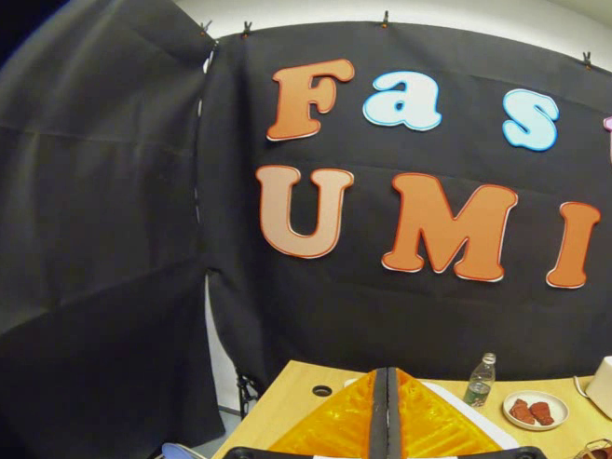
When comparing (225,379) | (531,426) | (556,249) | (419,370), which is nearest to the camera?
(531,426)

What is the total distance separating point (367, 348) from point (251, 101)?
98.9 cm

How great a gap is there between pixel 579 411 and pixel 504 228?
2.175 ft

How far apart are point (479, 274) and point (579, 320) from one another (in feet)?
1.386

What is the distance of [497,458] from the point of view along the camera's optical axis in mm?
46

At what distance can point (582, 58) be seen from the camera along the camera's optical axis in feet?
1.768

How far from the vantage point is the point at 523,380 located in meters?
0.657

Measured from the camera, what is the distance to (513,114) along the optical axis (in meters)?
0.645

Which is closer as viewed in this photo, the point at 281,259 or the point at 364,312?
the point at 364,312

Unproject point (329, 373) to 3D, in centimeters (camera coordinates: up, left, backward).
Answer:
(-49.4, -4.8, -80.7)

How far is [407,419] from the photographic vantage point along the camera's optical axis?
0.087 meters

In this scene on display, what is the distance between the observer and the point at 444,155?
28.50 inches

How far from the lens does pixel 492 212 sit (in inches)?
26.82

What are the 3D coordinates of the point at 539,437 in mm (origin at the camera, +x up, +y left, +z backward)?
(-550, -493, -355)

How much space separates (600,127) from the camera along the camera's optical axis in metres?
0.536

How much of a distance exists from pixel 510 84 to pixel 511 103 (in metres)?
0.084

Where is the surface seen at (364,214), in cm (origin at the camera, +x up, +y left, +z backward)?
(4.7, -16.0, -80.7)

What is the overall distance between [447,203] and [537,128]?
1.294ft

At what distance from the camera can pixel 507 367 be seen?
681mm

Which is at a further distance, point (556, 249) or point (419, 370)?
point (419, 370)

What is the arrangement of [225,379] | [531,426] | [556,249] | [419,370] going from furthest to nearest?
1. [225,379]
2. [419,370]
3. [556,249]
4. [531,426]

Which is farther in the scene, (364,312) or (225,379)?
(225,379)

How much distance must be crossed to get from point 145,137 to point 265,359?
99.1 cm
